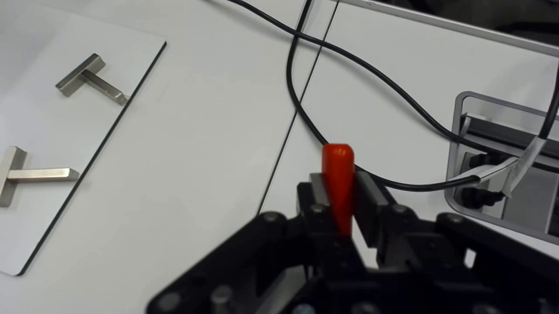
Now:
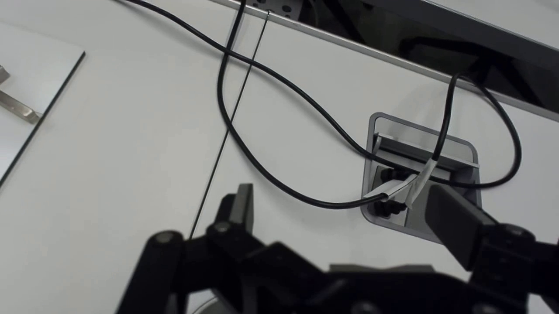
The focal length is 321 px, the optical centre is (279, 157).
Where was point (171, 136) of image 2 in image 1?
[241, 117]
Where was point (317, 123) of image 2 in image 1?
[393, 103]
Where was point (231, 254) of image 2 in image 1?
on the gripper
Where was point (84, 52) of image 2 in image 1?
[165, 42]
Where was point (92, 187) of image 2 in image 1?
[168, 163]
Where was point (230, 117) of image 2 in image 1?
[299, 99]
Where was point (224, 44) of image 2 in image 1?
[294, 27]
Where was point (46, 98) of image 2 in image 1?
[133, 83]
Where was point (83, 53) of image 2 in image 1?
[165, 43]
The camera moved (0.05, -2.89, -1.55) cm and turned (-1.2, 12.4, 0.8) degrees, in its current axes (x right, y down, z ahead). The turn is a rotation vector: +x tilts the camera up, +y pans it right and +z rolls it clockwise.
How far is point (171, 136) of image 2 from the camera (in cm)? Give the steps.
Same point in image 1: (241, 117)
Lens distortion: small
With the camera's turn undone = (241, 117) rotated by (1.2, -12.4, -0.8) degrees = (167, 109)
Shift in y = 109 - 136 = -27 px
Pixels from centre = 109 - 157 = -48 px
Depth = (focal length * move down - pixels from centre * move ahead) / shift = (321 * (-2.89) - (-48) * (-1.55)) / (-27) = (-927.69 - 74.4) / (-27) = -1002.09 / (-27) = 37.1 cm
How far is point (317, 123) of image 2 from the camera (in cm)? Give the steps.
Same point in image 1: (393, 103)
Lens distortion: small
With the camera's turn undone = (393, 103) rotated by (1.2, -12.4, -0.8) degrees = (319, 98)
Shift in y = 98 - 123 = -25 px
Pixels from centre = 98 - 157 = -59 px
Depth = (focal length * move down - pixels from centre * move ahead) / shift = (321 * (-2.89) - (-59) * (-1.55)) / (-25) = (-927.69 - 91.45) / (-25) = -1019.14 / (-25) = 40.8 cm
